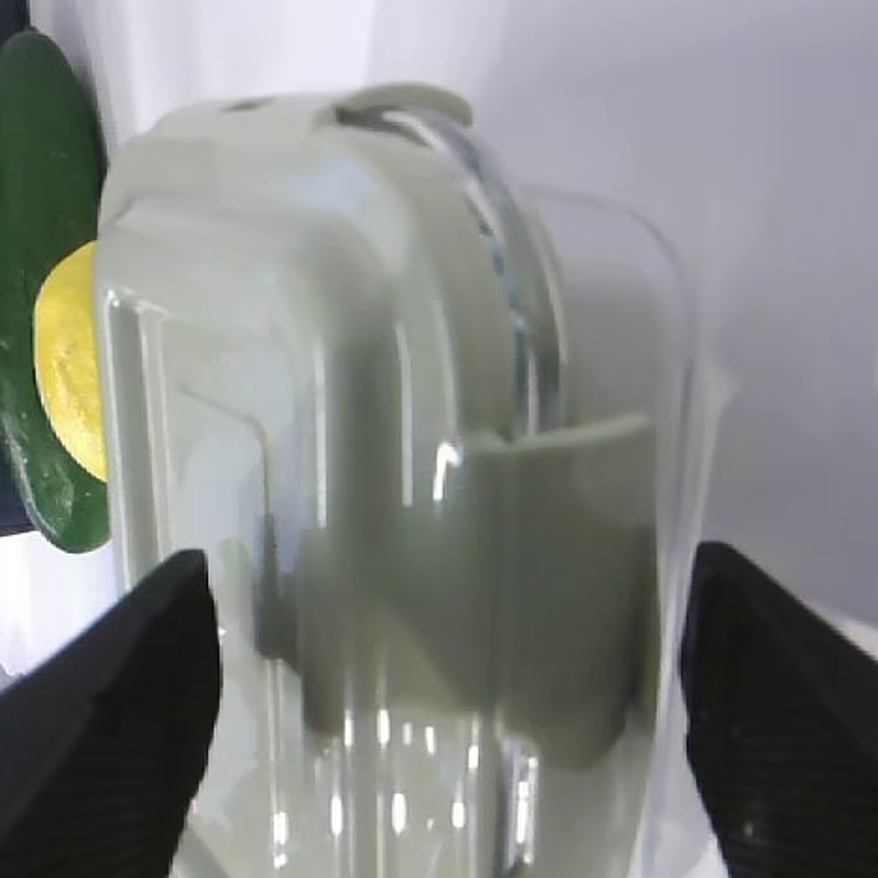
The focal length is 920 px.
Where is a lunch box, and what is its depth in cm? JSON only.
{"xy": [391, 376], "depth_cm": 9.1}
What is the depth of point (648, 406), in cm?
14.2
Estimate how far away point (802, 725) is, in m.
0.084
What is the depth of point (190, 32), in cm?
24.6
